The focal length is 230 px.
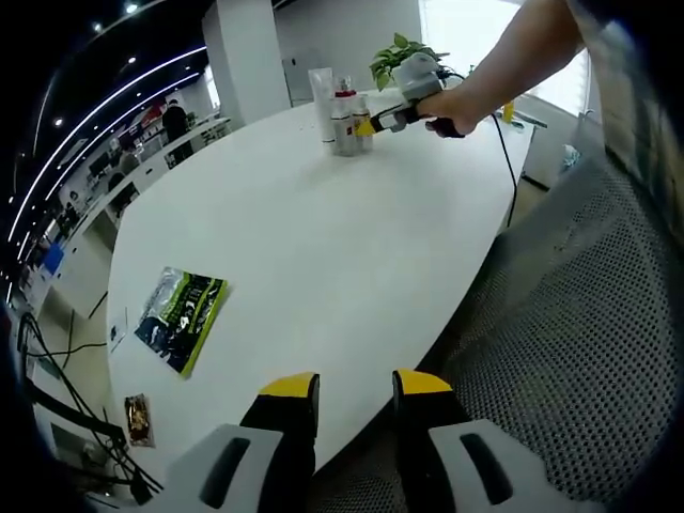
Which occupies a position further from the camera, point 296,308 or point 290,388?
point 296,308

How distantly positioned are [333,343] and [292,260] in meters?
0.107

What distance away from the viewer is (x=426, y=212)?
26.6cm

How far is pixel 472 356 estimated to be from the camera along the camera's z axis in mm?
149

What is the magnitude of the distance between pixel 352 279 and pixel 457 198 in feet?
0.643

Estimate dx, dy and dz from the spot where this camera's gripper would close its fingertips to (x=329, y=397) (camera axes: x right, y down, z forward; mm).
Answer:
(-15, 44, 24)

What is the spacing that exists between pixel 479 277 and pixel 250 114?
294.5 centimetres

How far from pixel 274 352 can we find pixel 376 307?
0.317ft

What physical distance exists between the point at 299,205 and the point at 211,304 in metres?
0.178

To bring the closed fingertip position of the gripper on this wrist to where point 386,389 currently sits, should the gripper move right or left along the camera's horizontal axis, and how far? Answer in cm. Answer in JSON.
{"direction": "right", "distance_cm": 2.7}

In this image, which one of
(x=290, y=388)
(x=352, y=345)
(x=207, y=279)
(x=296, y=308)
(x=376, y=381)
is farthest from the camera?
(x=207, y=279)

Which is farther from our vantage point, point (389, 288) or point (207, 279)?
point (207, 279)

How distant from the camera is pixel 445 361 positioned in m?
0.164

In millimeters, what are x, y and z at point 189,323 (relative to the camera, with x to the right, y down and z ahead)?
(-180, 59, 197)

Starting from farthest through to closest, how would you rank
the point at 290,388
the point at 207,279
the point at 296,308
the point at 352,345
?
the point at 207,279
the point at 296,308
the point at 352,345
the point at 290,388

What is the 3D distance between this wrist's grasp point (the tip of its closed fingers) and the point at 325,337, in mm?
59

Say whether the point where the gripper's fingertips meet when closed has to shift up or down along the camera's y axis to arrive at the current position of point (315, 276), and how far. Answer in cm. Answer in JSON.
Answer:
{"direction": "up", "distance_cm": 4.4}

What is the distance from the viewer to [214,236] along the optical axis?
0.290 metres

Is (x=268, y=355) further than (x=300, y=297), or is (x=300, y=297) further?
(x=300, y=297)

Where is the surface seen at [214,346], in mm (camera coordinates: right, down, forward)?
(-135, 75, 180)

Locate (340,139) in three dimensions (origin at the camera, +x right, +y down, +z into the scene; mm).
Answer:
(-24, -244, 372)

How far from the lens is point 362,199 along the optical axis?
11.64 inches

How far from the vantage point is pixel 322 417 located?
0.139 meters

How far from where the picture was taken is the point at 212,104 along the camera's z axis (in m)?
3.103

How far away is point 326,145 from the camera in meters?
0.395

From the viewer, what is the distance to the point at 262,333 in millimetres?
187

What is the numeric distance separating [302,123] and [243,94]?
2.178m
